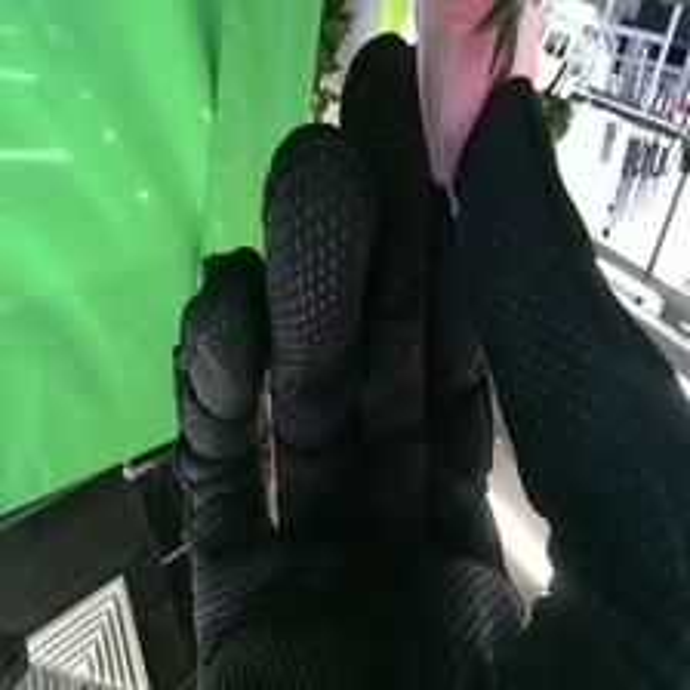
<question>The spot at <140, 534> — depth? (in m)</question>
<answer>2.044m</answer>
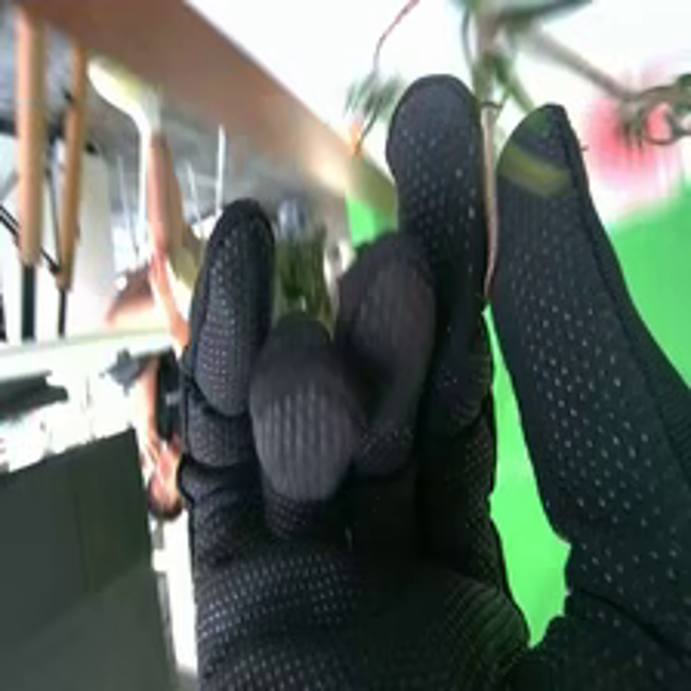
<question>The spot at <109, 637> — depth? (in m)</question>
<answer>0.750m</answer>
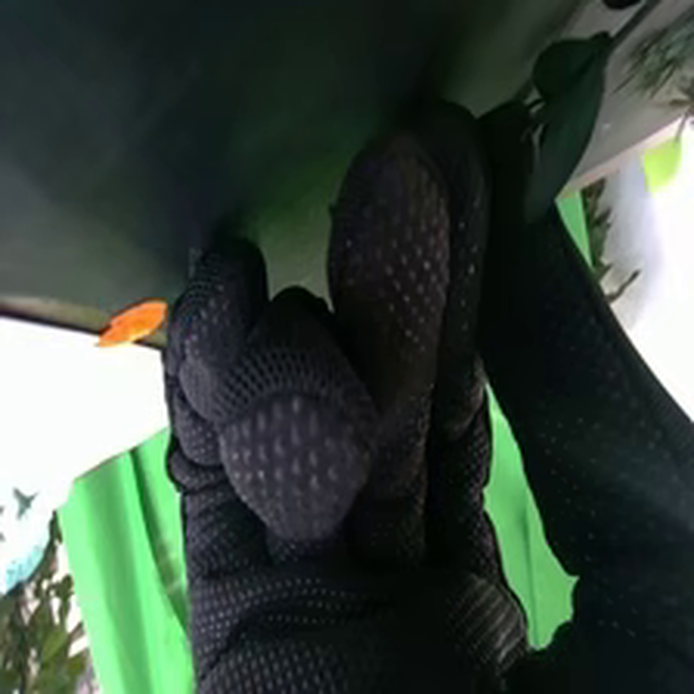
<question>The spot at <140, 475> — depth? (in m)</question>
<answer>1.202m</answer>
